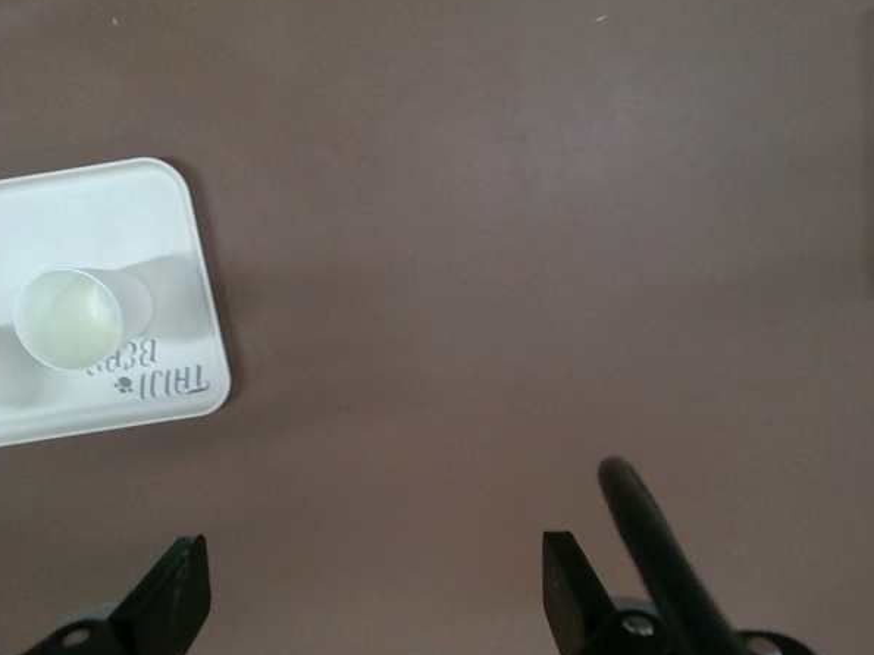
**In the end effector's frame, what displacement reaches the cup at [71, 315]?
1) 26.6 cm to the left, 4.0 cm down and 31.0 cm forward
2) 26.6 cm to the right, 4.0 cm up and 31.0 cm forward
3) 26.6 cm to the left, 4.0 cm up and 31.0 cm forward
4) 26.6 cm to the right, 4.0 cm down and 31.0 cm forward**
3) 26.6 cm to the left, 4.0 cm up and 31.0 cm forward

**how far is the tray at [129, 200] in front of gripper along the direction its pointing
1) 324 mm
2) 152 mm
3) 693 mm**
1) 324 mm

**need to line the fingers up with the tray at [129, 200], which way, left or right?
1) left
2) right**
1) left

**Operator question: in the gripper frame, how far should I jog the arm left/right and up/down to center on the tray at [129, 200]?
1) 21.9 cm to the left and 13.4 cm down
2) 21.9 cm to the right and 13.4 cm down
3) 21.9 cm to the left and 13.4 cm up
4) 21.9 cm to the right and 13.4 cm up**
3) 21.9 cm to the left and 13.4 cm up

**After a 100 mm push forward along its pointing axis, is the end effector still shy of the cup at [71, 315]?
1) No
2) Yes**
2) Yes

